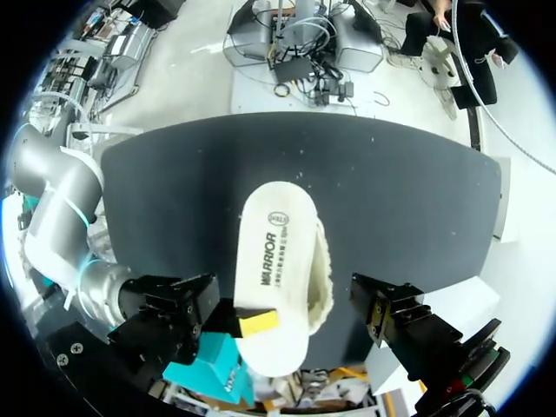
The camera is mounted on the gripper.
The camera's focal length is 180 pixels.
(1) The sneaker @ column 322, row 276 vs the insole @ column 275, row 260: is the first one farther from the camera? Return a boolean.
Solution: True
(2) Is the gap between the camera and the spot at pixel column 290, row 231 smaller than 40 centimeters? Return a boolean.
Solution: True
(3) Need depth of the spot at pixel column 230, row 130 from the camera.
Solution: About 0.279 meters
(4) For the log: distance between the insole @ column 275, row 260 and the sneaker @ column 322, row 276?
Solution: About 0.122 meters
